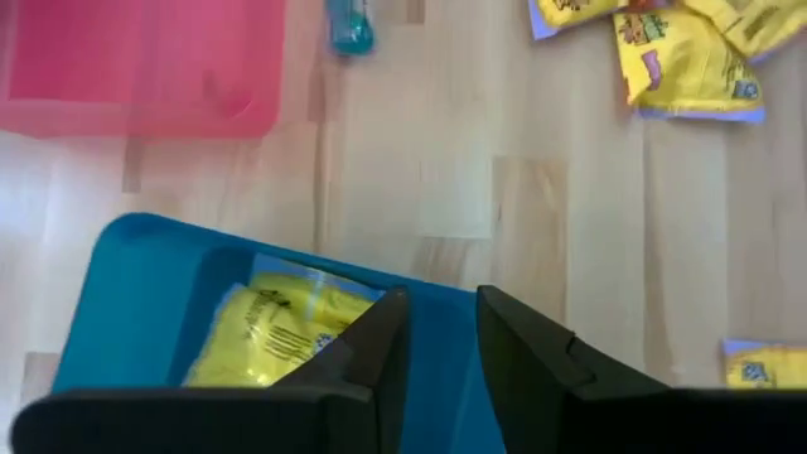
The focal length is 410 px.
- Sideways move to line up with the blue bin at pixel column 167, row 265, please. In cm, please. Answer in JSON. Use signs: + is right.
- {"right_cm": -13.4}
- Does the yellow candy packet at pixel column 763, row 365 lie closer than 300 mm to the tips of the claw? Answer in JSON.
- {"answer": true}
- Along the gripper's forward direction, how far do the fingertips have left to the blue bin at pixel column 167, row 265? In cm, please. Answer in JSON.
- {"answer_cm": 9.3}
